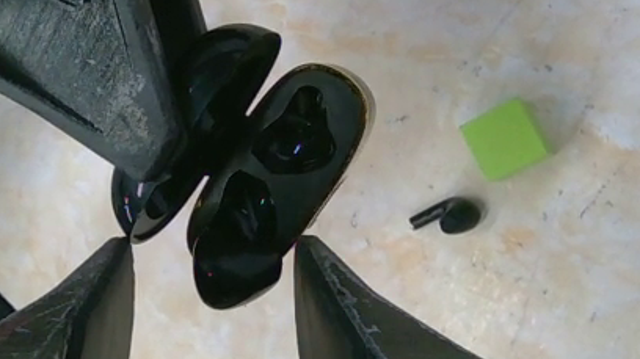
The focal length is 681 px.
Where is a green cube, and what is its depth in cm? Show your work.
Pixel: (505, 138)
Edges: (473, 156), (537, 124)
Apparent span = √((537 - 473)² + (156 - 124)²) = 72 px
Physical span ≈ 2.6 cm
Distance = focal length · physical span / apparent span = 681 · 2.6 / 72 = 24.6 cm
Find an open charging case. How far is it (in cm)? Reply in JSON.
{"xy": [264, 182], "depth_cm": 14.5}
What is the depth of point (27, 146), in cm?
44.9
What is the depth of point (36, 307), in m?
0.10
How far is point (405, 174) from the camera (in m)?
0.31
